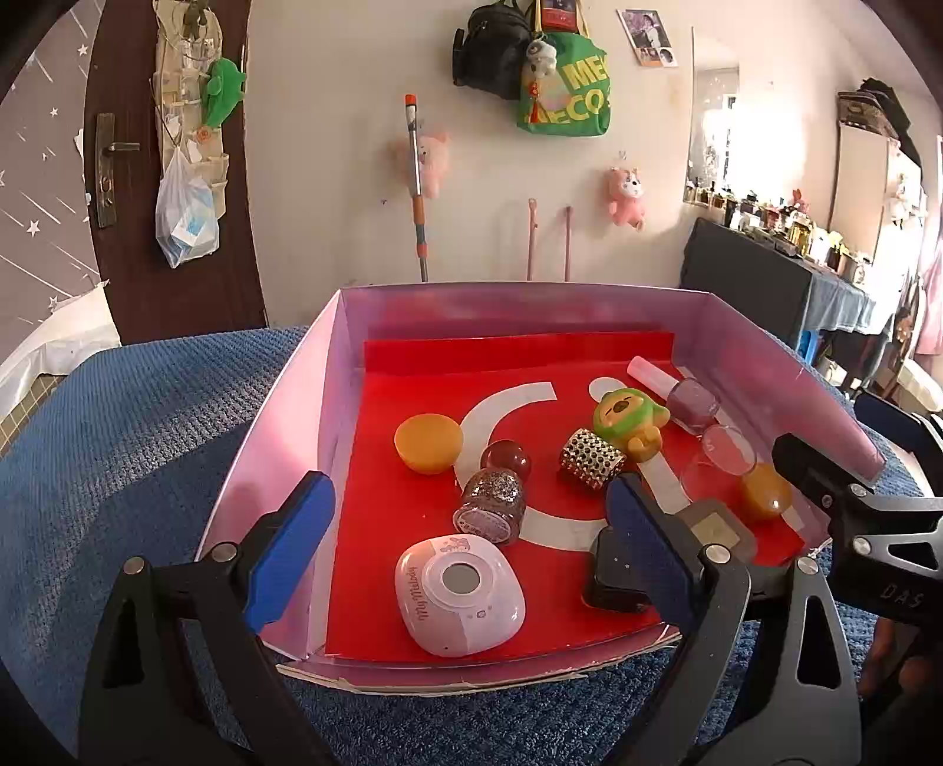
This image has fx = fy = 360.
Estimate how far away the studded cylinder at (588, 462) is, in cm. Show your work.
Real size ≈ 2.5 cm
Edge pixels: (578, 479), (604, 440)
Size in the image = sqrt((604 - 578)^2 + (479 - 440)^2) = 47 px
Depth = focal length * real size / size in the image = 360 * 2.5 / 47 = 19.1 cm
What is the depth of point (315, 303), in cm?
135.8
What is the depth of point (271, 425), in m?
0.136
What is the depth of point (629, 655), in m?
0.083
